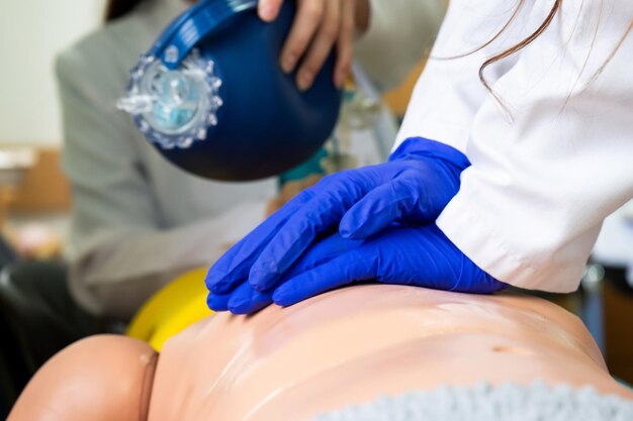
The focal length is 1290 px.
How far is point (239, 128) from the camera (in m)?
1.070
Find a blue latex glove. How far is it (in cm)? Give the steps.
Location: (368, 265)
Edge pixels: (210, 295), (502, 283)
Size in the image = √((502 - 210)² + (295 - 283)²) = 292 px
Physical size ≈ 19.1 cm
Distance = focal length · physical size / size in the image = 1290 · 19.1 / 292 = 84.4 cm
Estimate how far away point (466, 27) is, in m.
0.938
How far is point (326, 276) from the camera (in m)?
0.821
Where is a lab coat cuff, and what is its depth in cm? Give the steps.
Location: (496, 247)
Edge pixels: (444, 209), (568, 292)
Size in the image = √((568 - 444)² + (292 - 209)²) = 149 px
Physical size ≈ 9.9 cm
Distance = focal length · physical size / size in the image = 1290 · 9.9 / 149 = 85.7 cm
